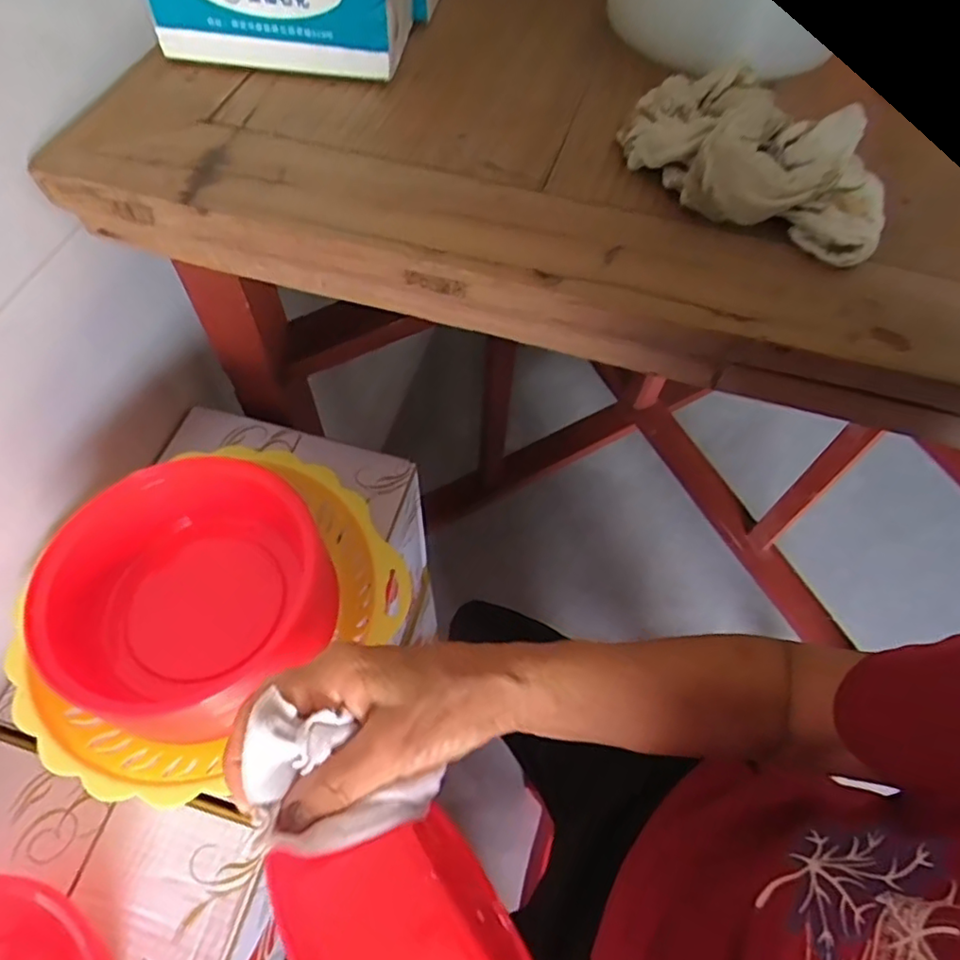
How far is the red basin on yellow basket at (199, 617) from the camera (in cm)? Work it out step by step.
Edge pixels: (24, 598), (338, 598)
Actual size ≈ 20.5 cm
Size in pixels = 338 − 24 = 314 px
Focal length ≈ 620 px
Depth = focal length × actual size / size in pixels = 620 × 20.5 / 314 = 40.5 cm
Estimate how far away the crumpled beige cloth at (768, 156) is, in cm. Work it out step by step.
Edge pixels: (617, 133), (882, 231)
Actual size ≈ 15.9 cm
Size in pixels = √((882 − 617)² + (231 − 133)²) = 283 px
Depth = focal length × actual size / size in pixels = 620 × 15.9 / 283 = 34.8 cm
